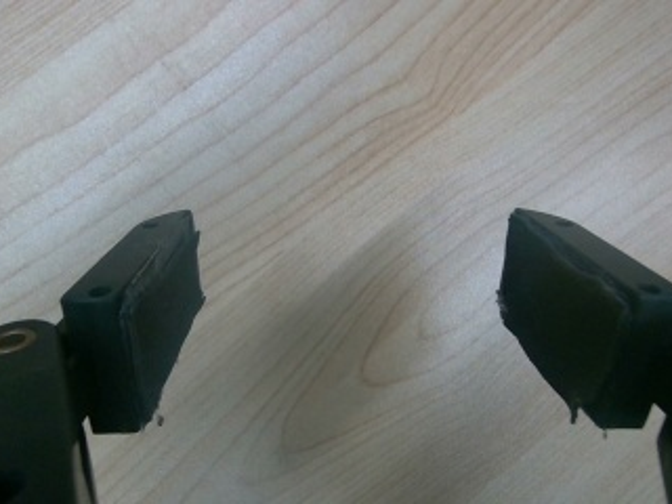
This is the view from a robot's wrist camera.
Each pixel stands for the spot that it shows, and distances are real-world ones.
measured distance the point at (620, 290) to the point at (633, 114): 0.10 metres.
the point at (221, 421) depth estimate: 0.13 metres.
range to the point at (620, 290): 0.07 metres.
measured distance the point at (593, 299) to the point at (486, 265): 0.06 metres.
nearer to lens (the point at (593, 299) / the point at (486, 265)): The point at (593, 299).
